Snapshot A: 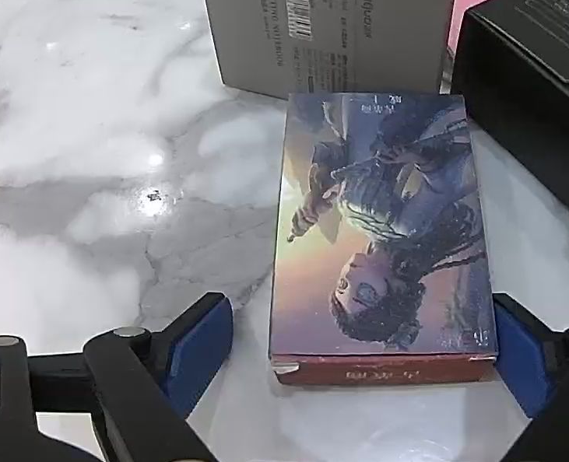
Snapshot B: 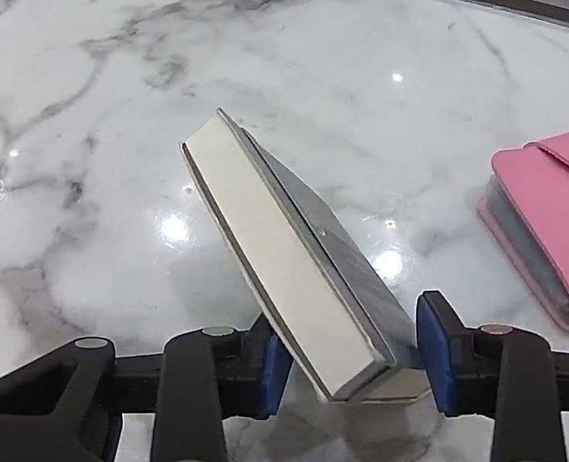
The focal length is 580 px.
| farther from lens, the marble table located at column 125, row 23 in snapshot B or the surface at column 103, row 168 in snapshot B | marble table located at column 125, row 23 in snapshot B |
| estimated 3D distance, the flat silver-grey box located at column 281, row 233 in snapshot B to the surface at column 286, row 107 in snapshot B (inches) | 5 |
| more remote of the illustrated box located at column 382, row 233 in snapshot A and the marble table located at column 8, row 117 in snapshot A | marble table |
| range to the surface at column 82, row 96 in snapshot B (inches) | 10 |
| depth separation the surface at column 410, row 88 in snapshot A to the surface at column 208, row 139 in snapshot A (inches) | 1 |
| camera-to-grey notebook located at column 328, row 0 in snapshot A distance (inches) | 6 |
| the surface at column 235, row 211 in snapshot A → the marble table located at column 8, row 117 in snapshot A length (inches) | 4 |
